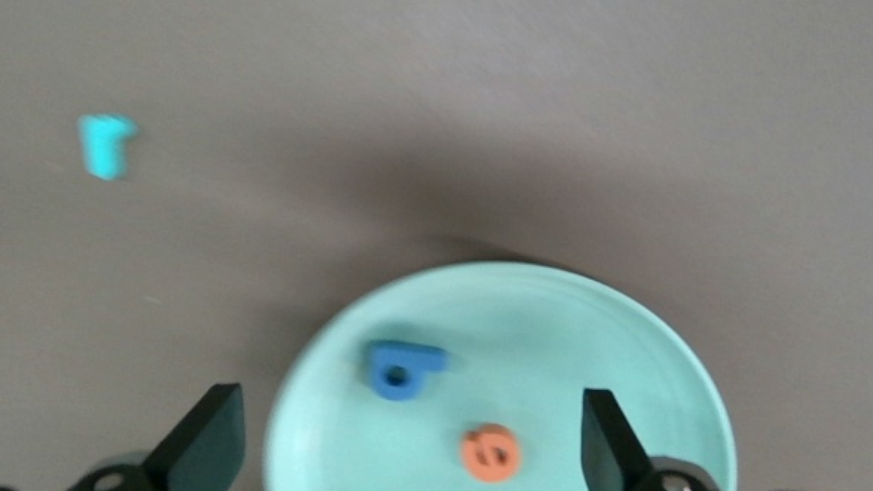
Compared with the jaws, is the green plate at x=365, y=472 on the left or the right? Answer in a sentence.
Aligning the TCP with the green plate at x=365, y=472 requires a shift to the left.
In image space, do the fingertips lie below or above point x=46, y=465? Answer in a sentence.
The fingertips appear above point x=46, y=465 in the picture.
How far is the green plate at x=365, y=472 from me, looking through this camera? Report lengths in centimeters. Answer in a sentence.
The distance between the lens and the green plate at x=365, y=472 is 27.0cm.
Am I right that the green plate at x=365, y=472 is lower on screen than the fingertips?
Yes.
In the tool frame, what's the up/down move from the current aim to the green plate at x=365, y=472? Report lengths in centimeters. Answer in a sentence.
For the arm to point straight at the green plate at x=365, y=472, its up/down shift in the gripper's own frame is 8.4cm down.
